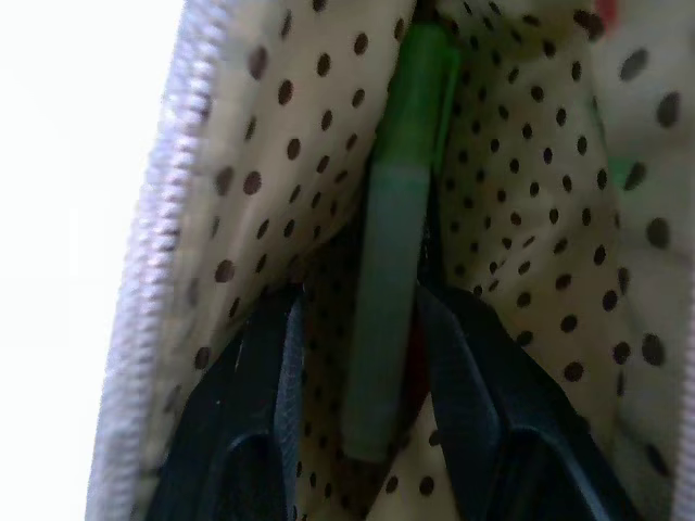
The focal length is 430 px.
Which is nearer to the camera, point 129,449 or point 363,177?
point 129,449

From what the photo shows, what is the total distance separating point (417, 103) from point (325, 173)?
1.09 inches

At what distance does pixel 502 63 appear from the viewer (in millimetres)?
103

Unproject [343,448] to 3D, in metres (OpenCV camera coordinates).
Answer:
(0.001, 0.047, 0.106)

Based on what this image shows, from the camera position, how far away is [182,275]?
5.9cm

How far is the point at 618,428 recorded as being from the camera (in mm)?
63

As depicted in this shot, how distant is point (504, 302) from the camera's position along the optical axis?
0.10m

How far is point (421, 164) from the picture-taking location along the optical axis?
0.307ft

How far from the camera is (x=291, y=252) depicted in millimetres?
90

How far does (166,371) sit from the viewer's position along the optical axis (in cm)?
6.1

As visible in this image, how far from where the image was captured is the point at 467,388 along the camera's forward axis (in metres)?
0.07

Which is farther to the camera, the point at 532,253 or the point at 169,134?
the point at 532,253

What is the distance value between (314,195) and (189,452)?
0.05 meters

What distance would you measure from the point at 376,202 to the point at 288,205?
2.6cm

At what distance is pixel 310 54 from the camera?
0.209 ft

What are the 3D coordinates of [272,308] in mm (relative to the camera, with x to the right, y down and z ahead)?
(-12, 9, 77)

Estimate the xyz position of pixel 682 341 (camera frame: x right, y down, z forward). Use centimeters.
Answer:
(4.5, 1.1, 5.6)

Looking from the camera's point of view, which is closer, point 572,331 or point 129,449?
point 129,449

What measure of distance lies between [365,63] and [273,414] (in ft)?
0.20

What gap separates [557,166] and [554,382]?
2.25 inches

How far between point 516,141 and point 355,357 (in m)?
0.07
